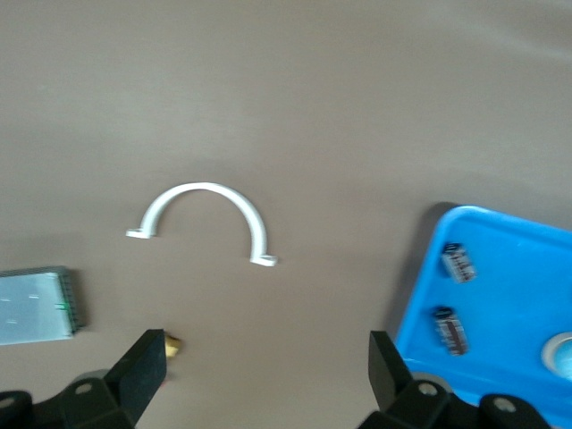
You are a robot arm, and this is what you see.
From pixel <64, 146>, how far is the grey plate at <36, 307> (inches)?
8.8 inches
Between pixel <490, 226> and pixel <207, 23>, how far is it (inches)?
17.8 inches
Depth of the grey plate at <36, 307> from the viewer (inches)?
18.4 inches
Compute the depth of pixel <64, 146> in camera coordinates. [inches]
18.5 inches
Find the distance between pixel <86, 15> and pixel <36, 323>. [inches]
16.4 inches
Please tell me the depth of pixel <207, 23> as seen from the camera. [inches]
17.2 inches
Estimate depth: pixel <332, 388>. [inches]
20.3 inches
